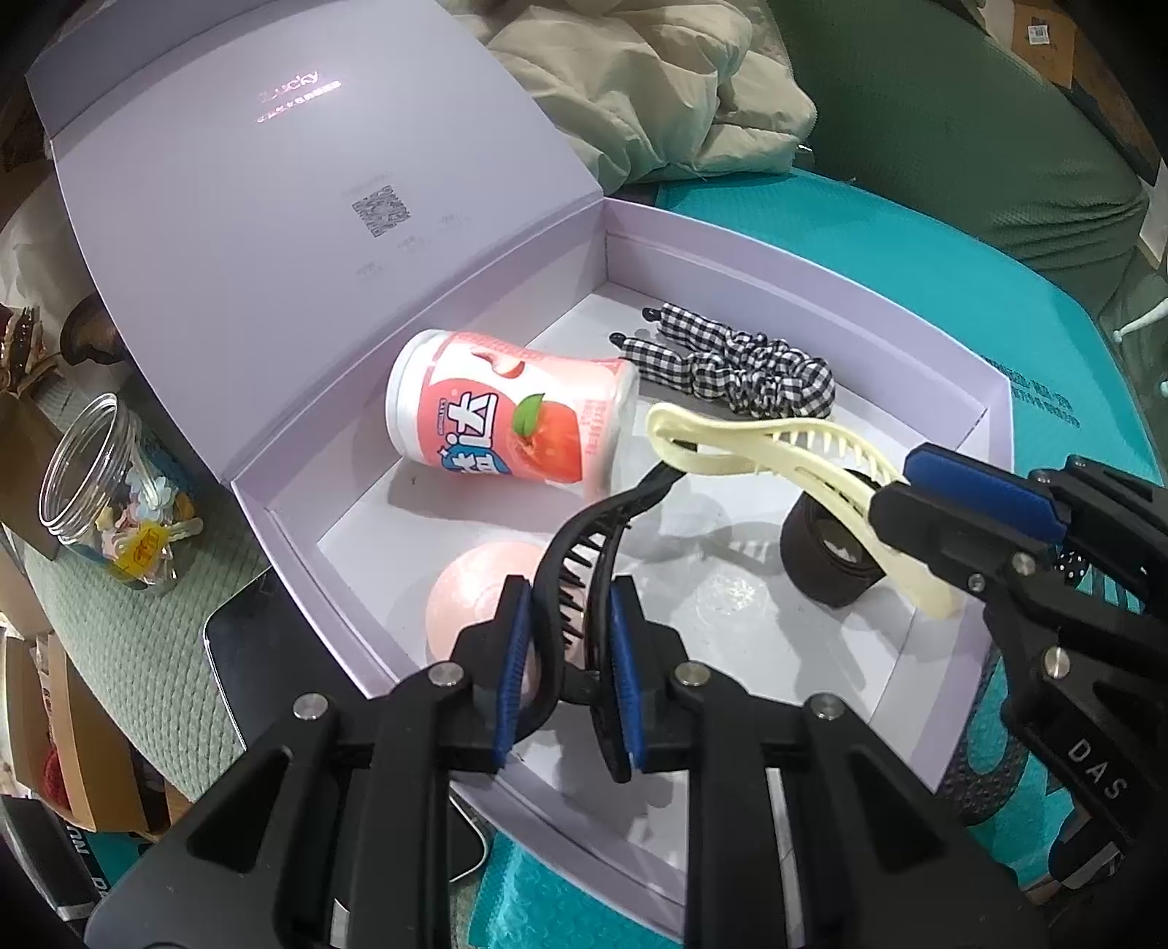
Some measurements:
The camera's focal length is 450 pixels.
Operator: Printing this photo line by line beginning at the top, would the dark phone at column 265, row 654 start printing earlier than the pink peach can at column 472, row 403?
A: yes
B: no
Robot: B
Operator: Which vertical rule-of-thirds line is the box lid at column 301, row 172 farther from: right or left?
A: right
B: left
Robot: A
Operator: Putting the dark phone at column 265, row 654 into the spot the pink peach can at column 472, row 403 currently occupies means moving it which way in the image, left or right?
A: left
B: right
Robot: B
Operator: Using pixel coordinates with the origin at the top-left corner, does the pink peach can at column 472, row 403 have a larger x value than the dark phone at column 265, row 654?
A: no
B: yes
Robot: B
